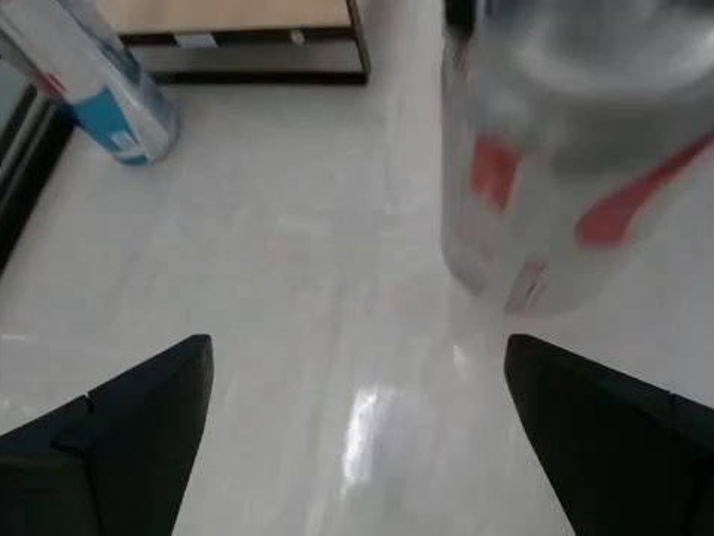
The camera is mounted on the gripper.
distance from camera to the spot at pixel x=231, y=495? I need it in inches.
Estimated at 8.9 in.
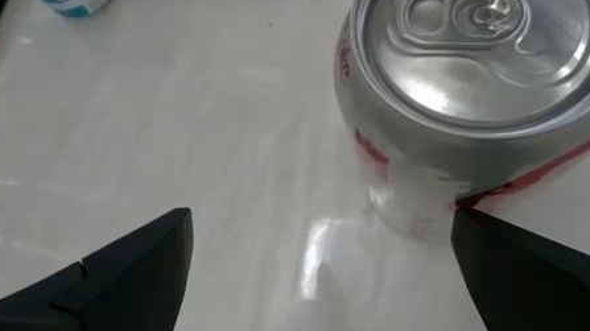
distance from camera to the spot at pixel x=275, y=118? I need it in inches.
Estimated at 9.4 in.
